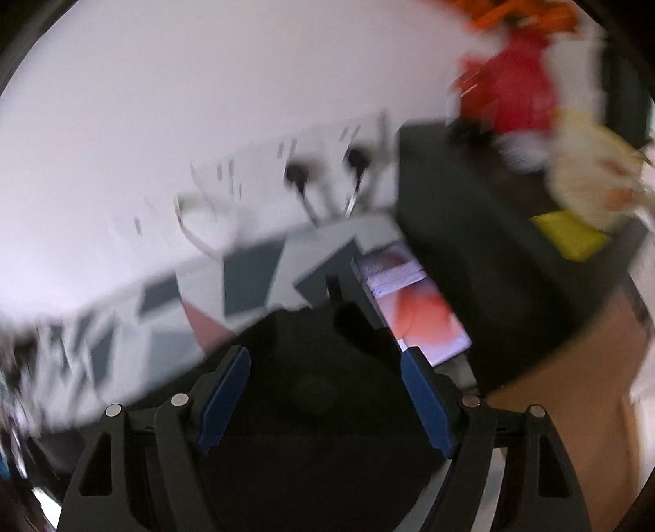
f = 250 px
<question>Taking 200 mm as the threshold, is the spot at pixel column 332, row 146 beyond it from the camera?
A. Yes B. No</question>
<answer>A</answer>
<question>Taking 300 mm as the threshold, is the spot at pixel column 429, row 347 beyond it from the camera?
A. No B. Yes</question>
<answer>A</answer>
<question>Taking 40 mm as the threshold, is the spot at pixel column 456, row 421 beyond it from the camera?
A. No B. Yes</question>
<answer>B</answer>
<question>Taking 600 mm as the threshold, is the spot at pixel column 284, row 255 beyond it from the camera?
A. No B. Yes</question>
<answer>A</answer>
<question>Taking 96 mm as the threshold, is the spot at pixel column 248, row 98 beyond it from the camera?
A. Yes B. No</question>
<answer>A</answer>
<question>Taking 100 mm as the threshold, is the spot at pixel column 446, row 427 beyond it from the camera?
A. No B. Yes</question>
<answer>A</answer>
